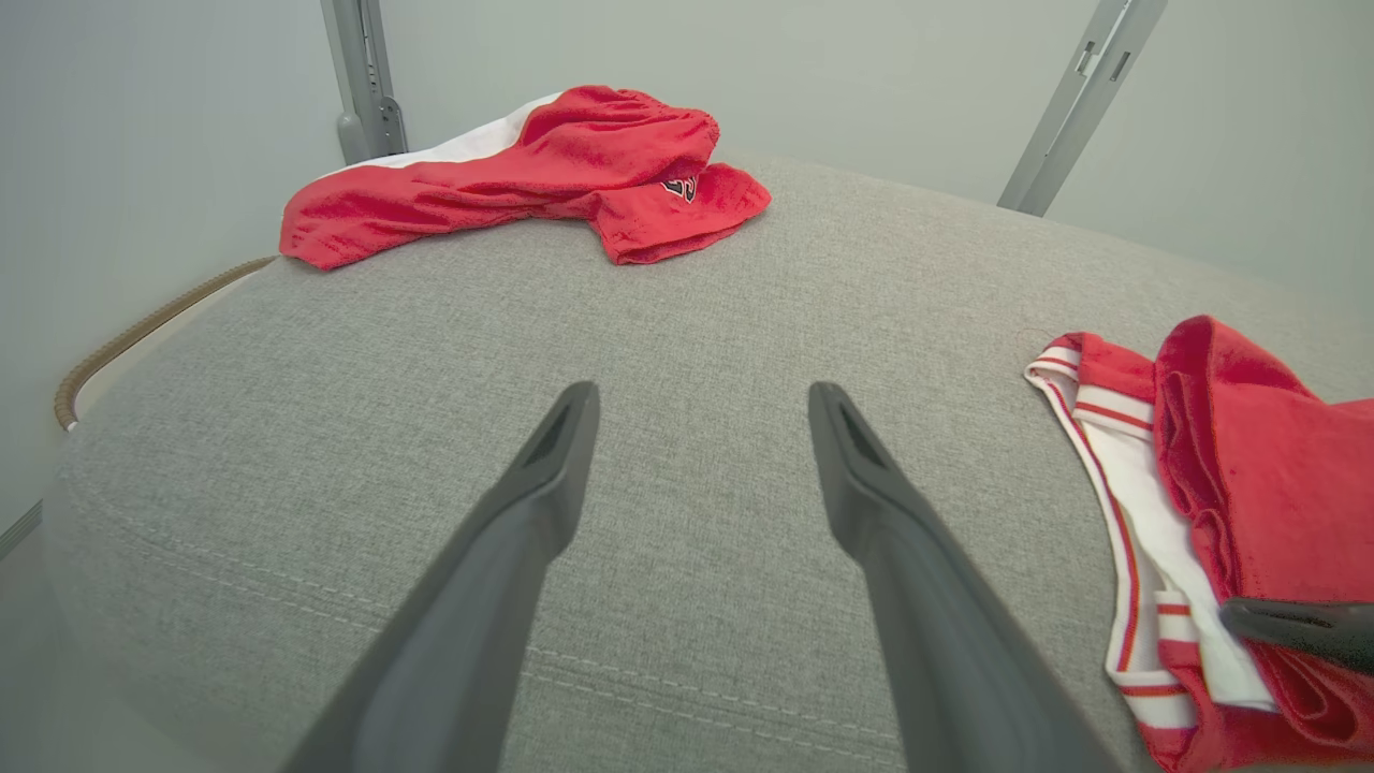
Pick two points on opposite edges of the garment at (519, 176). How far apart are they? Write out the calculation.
Actual span ≈ 27.5 cm
Edges: (318, 180), (744, 172)
Span in the image = √((744 - 318)² + (180 - 172)²) = 426 px
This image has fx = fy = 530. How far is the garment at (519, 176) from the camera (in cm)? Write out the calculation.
Depth = focal length × actual span / span in the image = 530 × 27.5 / 426 = 34.2 cm
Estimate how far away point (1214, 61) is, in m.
0.61
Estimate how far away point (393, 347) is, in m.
0.23
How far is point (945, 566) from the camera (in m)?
0.07
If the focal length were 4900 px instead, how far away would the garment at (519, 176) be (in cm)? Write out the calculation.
Depth = focal length × actual span / span in the image = 4900 × 27.5 / 426 = 316.3 cm
